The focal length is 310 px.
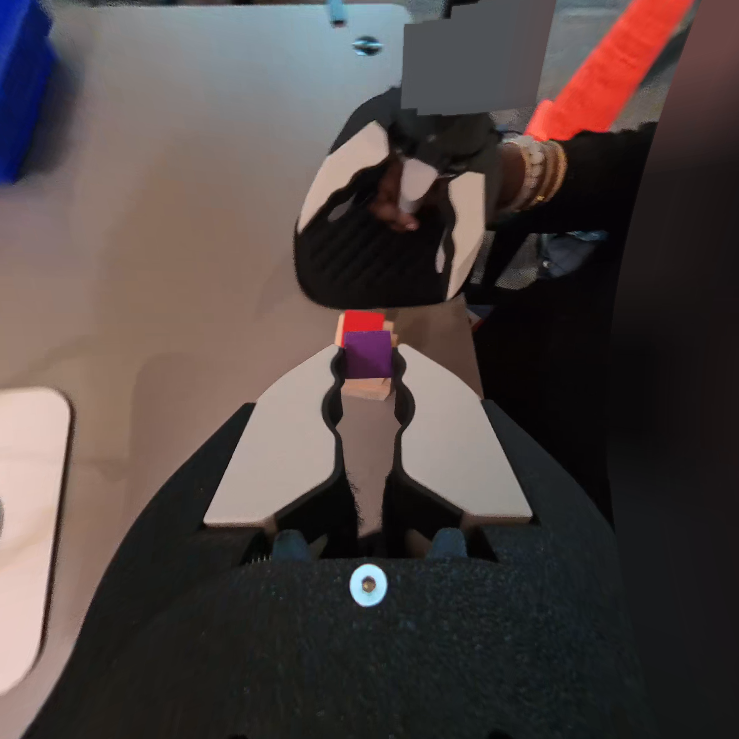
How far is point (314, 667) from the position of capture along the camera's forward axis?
0.042 metres

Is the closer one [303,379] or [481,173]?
[303,379]

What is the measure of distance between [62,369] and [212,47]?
0.423m

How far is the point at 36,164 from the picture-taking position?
336 millimetres

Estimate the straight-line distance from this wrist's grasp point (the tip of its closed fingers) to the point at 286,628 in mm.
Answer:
110

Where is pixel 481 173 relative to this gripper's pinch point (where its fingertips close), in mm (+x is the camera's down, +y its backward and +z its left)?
(-132, -78, -81)

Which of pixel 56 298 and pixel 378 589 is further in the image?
pixel 56 298

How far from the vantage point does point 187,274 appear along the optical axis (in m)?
0.317

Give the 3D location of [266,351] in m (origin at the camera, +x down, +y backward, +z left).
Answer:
(-0.018, -0.303, 0.100)

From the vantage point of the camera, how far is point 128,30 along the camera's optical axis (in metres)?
0.386

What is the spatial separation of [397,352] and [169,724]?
0.102 metres

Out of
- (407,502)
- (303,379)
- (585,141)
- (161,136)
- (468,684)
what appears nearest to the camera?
(468,684)

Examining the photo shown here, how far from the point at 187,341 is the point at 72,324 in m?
0.111

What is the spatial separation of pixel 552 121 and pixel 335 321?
4.402 feet

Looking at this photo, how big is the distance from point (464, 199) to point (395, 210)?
0.078 meters

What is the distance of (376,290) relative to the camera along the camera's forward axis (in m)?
0.304

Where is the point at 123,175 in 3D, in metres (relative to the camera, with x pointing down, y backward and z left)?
(-0.213, -0.339, 0.269)

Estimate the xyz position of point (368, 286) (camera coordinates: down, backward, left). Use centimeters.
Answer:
(-8.2, -30.4, 0.1)

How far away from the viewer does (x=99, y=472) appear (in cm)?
27.0

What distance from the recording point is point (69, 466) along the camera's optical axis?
10.64 inches

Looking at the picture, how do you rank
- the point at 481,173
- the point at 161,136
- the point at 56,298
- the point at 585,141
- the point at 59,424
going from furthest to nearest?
the point at 161,136
the point at 585,141
the point at 56,298
the point at 59,424
the point at 481,173

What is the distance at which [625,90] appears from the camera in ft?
3.360

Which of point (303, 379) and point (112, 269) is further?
point (112, 269)

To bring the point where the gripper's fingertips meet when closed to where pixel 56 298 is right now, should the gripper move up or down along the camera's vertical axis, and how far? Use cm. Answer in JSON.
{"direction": "up", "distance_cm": 6.2}

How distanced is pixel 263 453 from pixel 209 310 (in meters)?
0.279

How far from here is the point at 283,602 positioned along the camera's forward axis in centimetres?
4.8

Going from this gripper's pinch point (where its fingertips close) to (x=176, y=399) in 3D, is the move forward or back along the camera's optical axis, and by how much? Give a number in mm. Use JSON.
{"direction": "forward", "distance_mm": 144}
